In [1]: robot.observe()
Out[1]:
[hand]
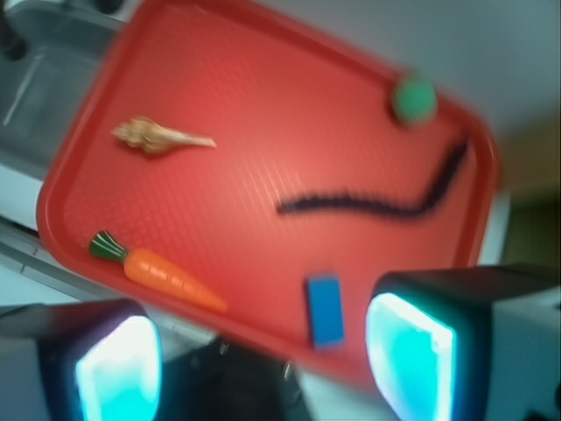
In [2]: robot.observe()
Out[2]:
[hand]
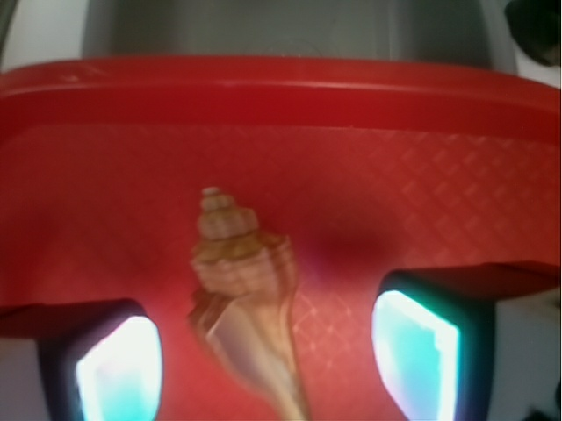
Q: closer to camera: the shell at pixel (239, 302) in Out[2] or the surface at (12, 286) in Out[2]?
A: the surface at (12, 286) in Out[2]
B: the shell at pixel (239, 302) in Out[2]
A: B
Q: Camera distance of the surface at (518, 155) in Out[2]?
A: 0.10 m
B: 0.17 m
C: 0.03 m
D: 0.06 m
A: A
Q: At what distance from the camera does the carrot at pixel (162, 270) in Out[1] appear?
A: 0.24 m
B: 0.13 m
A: A
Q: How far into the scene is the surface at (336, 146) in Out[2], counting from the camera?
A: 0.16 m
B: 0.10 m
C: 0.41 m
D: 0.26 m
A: B
